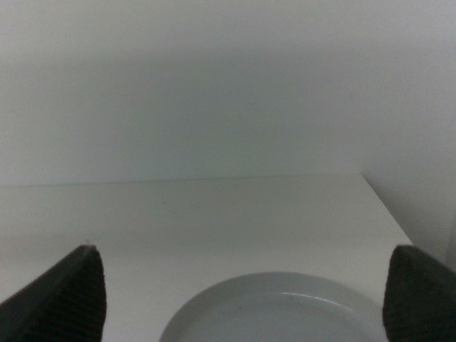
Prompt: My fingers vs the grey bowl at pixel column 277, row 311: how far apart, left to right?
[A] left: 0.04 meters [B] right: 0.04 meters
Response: [B] right: 0.04 meters

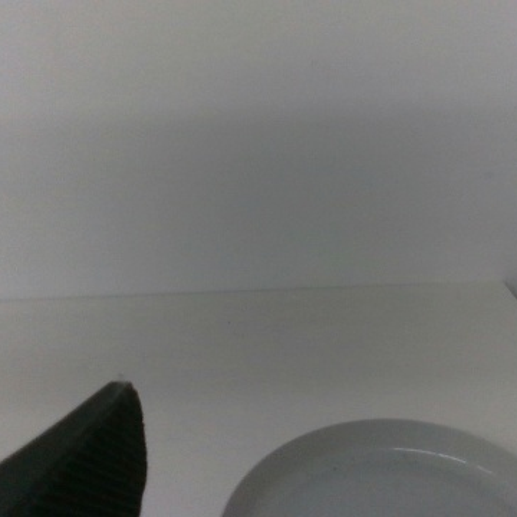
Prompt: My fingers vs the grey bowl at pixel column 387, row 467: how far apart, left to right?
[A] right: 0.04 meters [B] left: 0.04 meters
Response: [A] right: 0.04 meters

